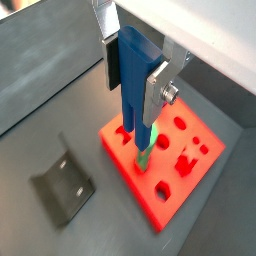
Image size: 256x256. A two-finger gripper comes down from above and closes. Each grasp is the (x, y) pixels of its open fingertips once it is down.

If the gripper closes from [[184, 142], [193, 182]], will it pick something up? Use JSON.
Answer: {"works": true}

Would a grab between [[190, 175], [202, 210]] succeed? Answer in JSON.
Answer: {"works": false, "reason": "misses"}

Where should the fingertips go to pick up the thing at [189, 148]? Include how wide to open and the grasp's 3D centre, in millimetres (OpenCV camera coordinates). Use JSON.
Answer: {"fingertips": [[179, 147], [192, 176]], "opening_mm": 57, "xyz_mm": [137, 57, 352]}

